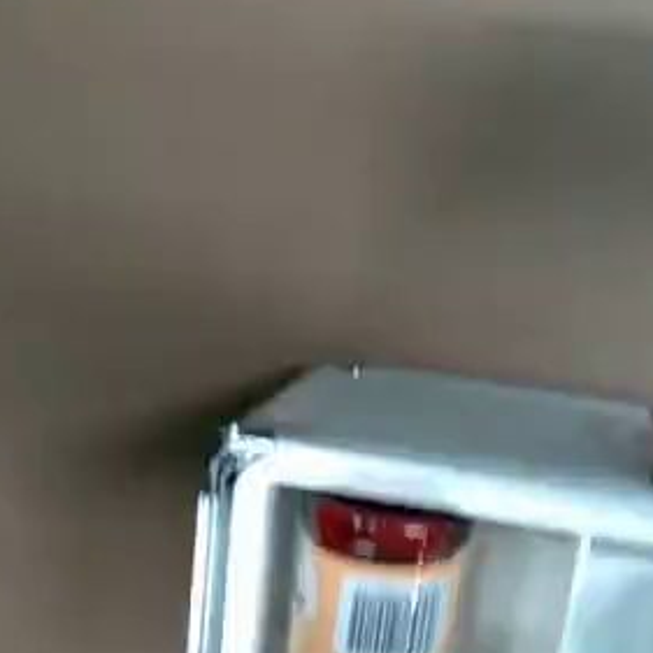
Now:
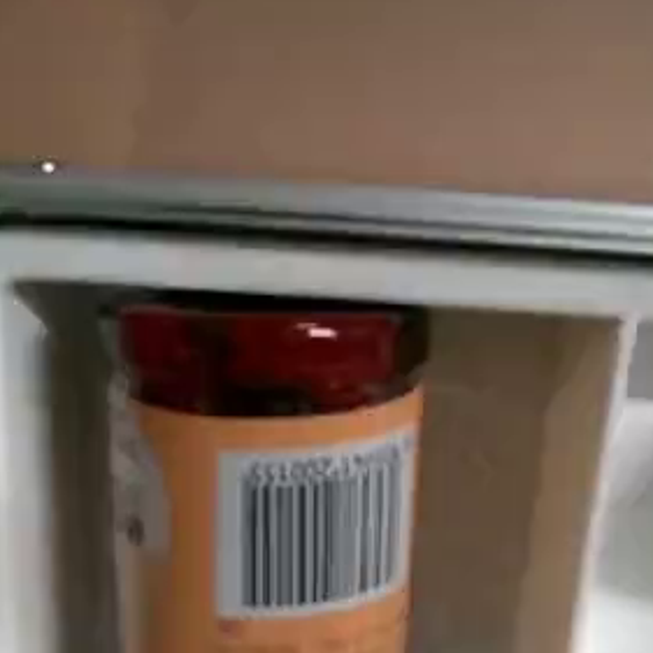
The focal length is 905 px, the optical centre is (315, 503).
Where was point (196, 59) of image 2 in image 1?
[365, 277]
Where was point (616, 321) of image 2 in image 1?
[578, 536]
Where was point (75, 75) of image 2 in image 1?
[285, 281]
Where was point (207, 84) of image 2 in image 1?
[371, 294]
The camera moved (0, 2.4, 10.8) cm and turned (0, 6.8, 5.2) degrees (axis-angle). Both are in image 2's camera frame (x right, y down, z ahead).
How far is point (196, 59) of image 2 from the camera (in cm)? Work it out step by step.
In image 1: (365, 277)
Lens distortion: small
With the camera's turn undone = (365, 277) rotated by (0, -6.8, -5.2) degrees = (237, 278)
Disparity in y = 278 − 59 = 219 px
Pixels from centre = 278 − 503 = -225 px
Depth = (focal length × move down − pixels from centre × move ahead) / disparity = (905 × 2.4 − (-225) × 10.8) / 219 = (2172 − (-2430)) / 219 = 4602 / 219 = 21.0 cm
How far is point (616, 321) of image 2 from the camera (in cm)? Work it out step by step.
In image 1: (578, 536)
Lens distortion: small
With the camera's turn undone = (578, 536) rotated by (0, -6.8, -5.2) degrees = (467, 517)
Disparity in y = 517 − 321 = 196 px
Pixels from centre = 517 − 503 = 14 px
Depth = (focal length × move down − pixels from centre × move ahead) / disparity = (905 × 2.4 − 14 × 10.8) / 196 = (2172 − 151.2) / 196 = 2020.8 / 196 = 10.3 cm
